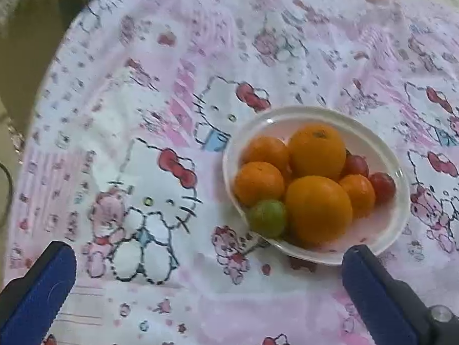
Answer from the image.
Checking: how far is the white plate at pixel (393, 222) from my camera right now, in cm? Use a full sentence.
The z-distance from the camera to the white plate at pixel (393, 222) is 26.4cm.
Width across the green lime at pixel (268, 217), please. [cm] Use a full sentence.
Side to side, the width of the green lime at pixel (268, 217) is about 3.2cm.
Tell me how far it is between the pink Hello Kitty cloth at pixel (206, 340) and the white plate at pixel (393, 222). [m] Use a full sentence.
In the real scene, the pink Hello Kitty cloth at pixel (206, 340) and the white plate at pixel (393, 222) are separated by 0.204m, point to point.
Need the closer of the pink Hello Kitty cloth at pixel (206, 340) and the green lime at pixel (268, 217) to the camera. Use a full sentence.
Comparing the pink Hello Kitty cloth at pixel (206, 340) and the green lime at pixel (268, 217), the smaller distance from the camera belongs to the pink Hello Kitty cloth.
